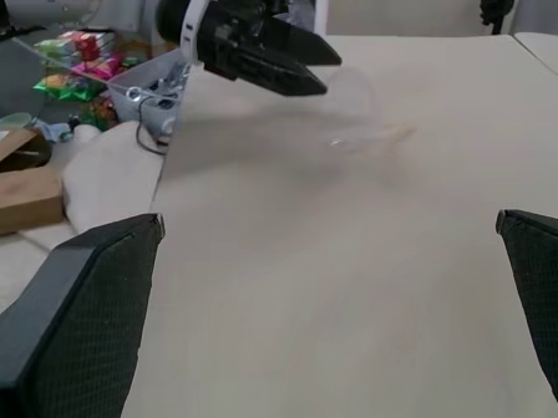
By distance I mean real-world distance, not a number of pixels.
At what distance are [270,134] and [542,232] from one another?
0.322m

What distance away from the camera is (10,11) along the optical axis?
0.338 metres

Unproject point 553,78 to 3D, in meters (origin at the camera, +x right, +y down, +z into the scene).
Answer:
(0.295, -0.140, 0.504)

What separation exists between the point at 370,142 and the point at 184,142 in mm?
146

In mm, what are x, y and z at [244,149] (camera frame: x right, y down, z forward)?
(-26, -45, 376)

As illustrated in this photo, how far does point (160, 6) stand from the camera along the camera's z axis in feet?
1.206

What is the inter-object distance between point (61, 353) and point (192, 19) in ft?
1.062

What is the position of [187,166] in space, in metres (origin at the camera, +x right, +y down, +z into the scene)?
(-0.066, -0.031, 0.360)

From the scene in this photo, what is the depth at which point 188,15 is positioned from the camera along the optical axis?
34.8 cm

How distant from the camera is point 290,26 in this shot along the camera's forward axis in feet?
1.329

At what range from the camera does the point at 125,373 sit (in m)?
0.081

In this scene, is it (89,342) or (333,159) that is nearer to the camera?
(89,342)

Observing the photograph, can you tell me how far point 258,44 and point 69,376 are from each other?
0.332m

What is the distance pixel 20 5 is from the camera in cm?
33.8

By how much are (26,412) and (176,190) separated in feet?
0.929

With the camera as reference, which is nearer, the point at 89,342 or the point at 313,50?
the point at 89,342

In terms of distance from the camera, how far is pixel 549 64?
0.535m

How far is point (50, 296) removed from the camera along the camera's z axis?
0.067 m

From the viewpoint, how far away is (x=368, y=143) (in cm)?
38.7

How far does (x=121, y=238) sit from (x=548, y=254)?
2.87 inches
